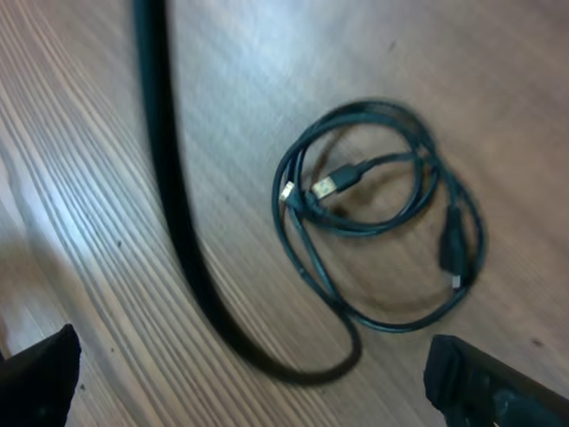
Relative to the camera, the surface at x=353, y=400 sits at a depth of 26.7 centimeters.
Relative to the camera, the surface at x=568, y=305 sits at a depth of 24.5 centimeters.
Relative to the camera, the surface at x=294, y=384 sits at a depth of 27.7 centimeters.
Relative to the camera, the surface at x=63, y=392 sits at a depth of 8.5 centimeters.
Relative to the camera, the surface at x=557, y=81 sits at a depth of 26.1 centimeters.
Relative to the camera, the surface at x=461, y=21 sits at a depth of 27.9 centimeters.
